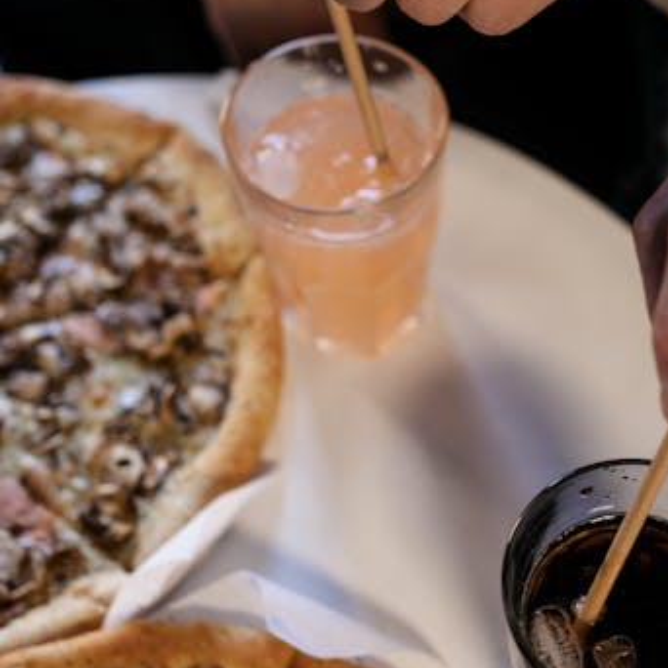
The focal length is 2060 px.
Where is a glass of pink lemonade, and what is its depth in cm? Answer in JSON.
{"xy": [338, 186], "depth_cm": 70.7}
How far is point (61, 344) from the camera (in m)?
0.73
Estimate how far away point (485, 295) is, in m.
0.76
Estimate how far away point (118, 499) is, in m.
0.69
